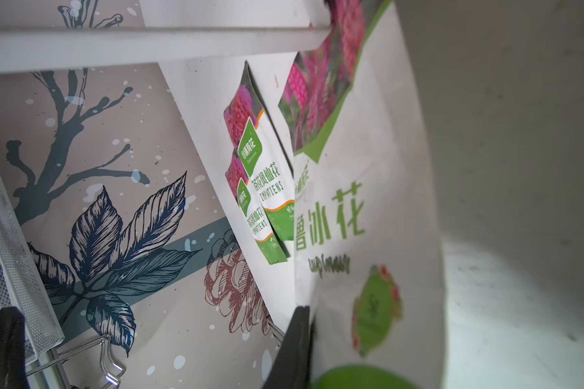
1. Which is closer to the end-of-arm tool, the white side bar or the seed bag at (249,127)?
the white side bar
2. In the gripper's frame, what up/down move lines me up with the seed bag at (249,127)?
1.9 inches up
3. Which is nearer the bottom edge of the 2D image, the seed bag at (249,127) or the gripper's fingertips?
the gripper's fingertips
